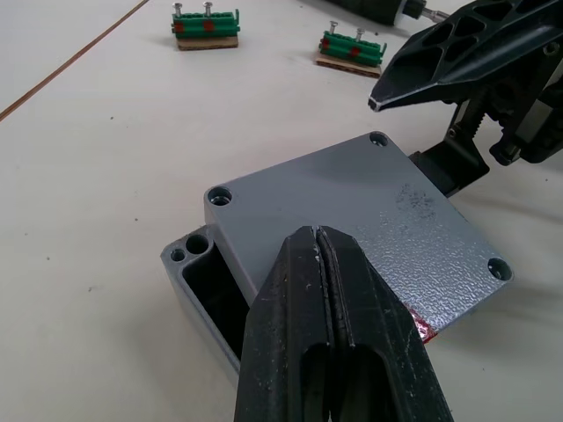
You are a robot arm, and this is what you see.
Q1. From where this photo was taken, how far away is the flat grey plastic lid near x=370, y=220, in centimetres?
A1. It's 11.3 cm away.

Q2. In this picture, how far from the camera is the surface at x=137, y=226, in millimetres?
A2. Roughly 159 mm from the viewpoint.

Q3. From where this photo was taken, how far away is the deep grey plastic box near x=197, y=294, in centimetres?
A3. Somewhere near 11.3 cm.

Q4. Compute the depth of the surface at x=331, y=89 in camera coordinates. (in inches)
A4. The depth is 9.4 in.

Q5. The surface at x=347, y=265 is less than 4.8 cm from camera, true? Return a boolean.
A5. False

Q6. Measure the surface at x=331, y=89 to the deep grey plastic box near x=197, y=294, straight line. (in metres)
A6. It's about 0.179 m.

